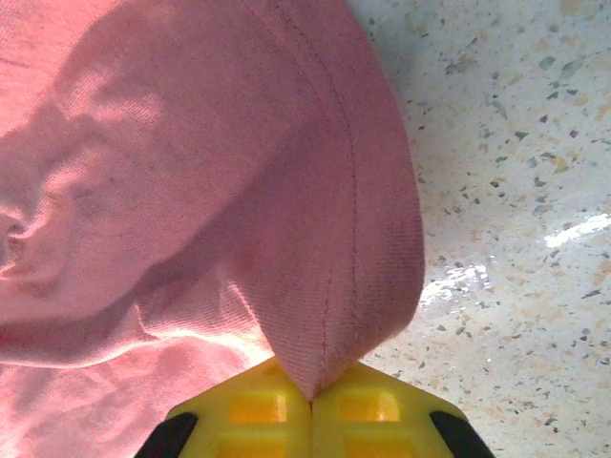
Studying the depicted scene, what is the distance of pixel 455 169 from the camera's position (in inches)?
3.95

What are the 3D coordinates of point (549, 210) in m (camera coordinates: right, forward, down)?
(0.064, 0.098, -0.006)

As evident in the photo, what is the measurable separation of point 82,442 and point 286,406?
21.2cm

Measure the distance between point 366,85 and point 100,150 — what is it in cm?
9.4

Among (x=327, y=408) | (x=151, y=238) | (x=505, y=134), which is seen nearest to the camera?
(x=327, y=408)

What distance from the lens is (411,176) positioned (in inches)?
3.87

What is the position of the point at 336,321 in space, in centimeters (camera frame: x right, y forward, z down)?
(0.7, 8.3, 2.0)

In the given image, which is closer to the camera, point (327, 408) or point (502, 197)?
point (327, 408)

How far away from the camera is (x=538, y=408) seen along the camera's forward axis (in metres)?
0.123

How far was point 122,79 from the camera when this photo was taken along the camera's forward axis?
0.383ft

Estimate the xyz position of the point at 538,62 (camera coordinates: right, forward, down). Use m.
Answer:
(0.054, 0.086, -0.039)

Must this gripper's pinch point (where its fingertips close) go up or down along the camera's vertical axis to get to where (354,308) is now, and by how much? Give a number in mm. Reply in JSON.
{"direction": "up", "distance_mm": 17}

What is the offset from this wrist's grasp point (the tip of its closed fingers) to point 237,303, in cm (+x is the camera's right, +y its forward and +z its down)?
(-2.3, 2.3, -1.3)

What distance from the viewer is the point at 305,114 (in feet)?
0.346

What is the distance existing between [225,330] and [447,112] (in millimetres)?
93

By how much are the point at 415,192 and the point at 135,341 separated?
0.126 m

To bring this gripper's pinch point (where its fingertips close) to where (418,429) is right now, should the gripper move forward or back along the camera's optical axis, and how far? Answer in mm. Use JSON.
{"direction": "back", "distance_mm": 35}

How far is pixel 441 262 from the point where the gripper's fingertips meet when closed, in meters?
0.051

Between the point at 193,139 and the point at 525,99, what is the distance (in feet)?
0.307

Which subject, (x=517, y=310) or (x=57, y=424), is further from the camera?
(x=57, y=424)

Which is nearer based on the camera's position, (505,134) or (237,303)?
(505,134)

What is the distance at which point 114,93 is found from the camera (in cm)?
11.9

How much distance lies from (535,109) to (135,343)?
0.529ft

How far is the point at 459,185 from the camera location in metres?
0.102

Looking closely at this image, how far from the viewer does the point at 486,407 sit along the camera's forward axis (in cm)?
12.9

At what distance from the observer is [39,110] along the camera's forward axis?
13.2 cm

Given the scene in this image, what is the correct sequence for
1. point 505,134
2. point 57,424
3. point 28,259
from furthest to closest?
point 57,424
point 28,259
point 505,134
